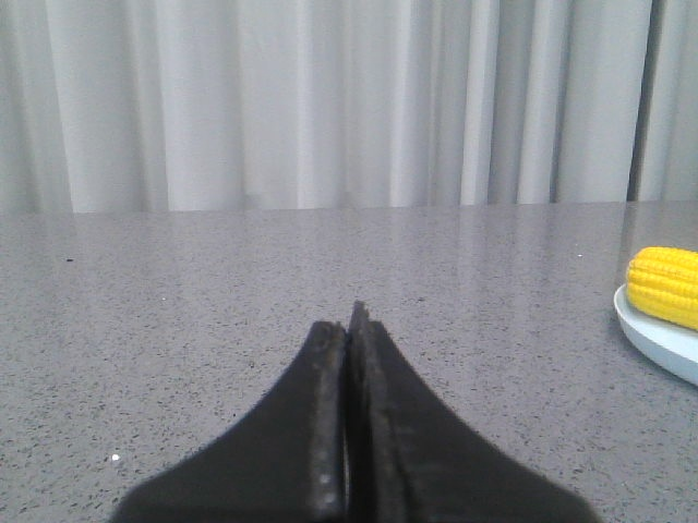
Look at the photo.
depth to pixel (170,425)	0.283 meters
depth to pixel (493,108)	0.750 meters
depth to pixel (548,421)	0.283 meters
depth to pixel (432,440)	0.072 meters
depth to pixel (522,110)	0.760 meters
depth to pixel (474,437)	0.074 meters
